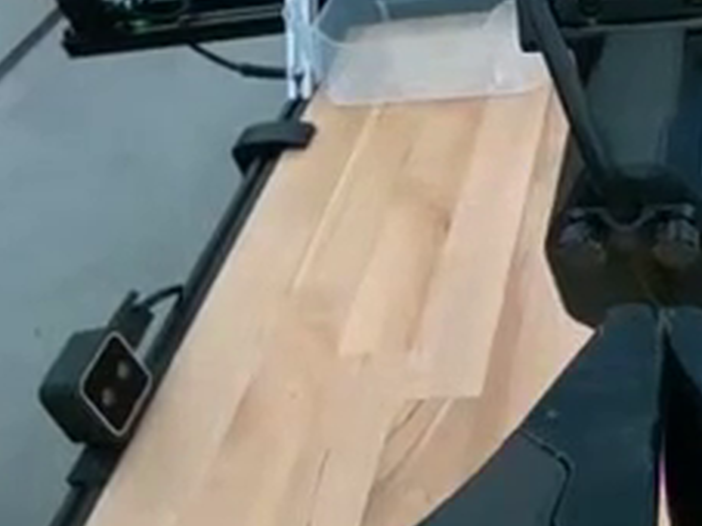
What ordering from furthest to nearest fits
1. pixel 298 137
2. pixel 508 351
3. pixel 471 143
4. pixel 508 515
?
pixel 298 137 > pixel 471 143 > pixel 508 351 > pixel 508 515

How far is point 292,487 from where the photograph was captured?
1.732 ft

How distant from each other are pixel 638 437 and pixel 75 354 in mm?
528

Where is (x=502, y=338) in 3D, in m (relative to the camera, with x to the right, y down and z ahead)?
(0.085, 0.042, 0.554)

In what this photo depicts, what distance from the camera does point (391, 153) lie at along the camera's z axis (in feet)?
2.364

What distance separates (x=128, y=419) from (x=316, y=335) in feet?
0.355

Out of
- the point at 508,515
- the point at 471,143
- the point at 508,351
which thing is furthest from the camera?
the point at 471,143

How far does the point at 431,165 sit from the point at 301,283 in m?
0.124

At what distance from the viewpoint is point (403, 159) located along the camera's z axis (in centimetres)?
71.0

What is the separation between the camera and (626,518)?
0.061m

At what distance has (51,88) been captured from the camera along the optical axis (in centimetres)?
300.2

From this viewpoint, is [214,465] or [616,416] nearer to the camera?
[616,416]

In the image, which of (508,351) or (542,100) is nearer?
(508,351)

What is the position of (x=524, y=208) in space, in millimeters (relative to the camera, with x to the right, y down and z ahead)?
(110, -34, 629)

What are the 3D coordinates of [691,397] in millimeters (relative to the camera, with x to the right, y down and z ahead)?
(29, 12, 82)

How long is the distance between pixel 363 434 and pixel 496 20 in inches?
14.39

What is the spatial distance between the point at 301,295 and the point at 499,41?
26.6 cm

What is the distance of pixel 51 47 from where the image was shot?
10.575ft

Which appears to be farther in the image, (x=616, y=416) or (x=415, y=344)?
(x=415, y=344)

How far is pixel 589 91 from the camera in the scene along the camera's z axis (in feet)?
0.862

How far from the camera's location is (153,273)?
2201 millimetres

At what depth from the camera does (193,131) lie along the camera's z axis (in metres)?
2.601

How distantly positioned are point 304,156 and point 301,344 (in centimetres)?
19.3
